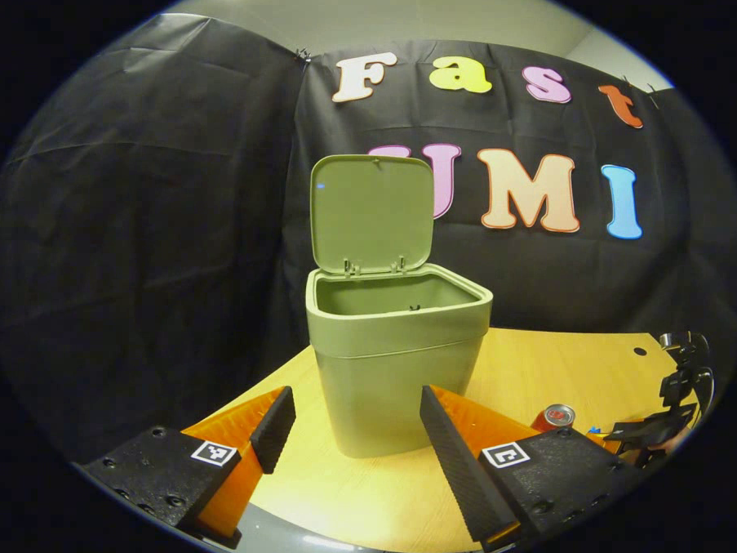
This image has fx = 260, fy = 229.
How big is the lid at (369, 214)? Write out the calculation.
Actual span ≈ 17.6 cm
Edges: (310, 214), (432, 214)
Apparent span = 432 - 310 = 122 px
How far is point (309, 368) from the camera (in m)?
0.521
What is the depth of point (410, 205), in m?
0.354
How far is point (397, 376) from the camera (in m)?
0.219
